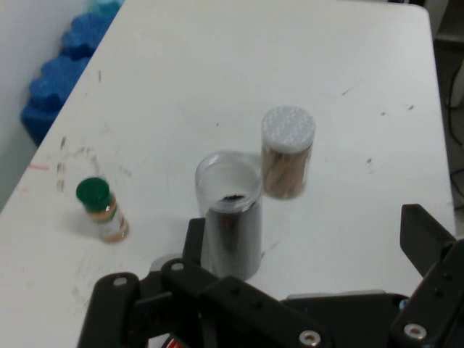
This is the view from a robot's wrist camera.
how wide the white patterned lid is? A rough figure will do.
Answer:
6 centimetres, roughly.
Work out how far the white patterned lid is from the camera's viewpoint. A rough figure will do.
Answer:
Its depth is about 51 centimetres.
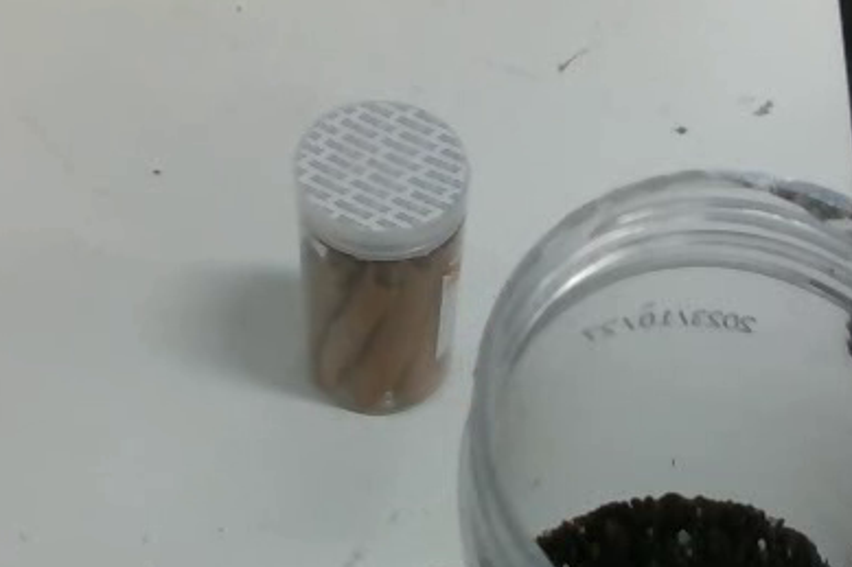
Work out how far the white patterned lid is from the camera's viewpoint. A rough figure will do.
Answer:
Its depth is about 48 centimetres.
